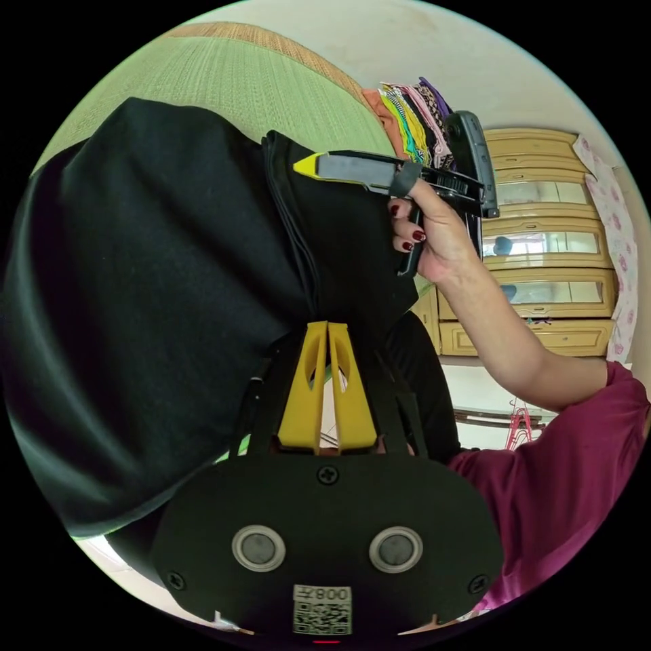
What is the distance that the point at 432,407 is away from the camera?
20.57 inches

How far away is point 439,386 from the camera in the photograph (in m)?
0.565

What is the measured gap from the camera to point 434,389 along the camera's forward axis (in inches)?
21.72
